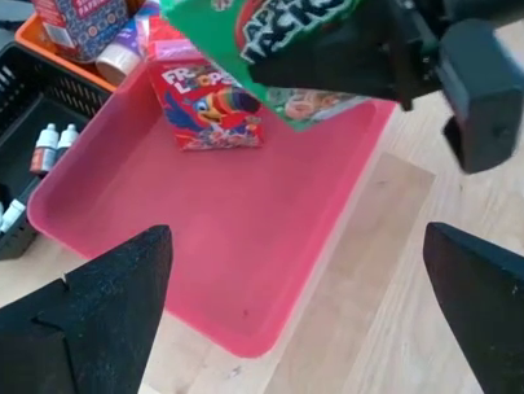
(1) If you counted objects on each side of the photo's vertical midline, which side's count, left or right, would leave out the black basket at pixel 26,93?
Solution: Right
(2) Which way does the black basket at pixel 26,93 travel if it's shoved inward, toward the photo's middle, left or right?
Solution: Right
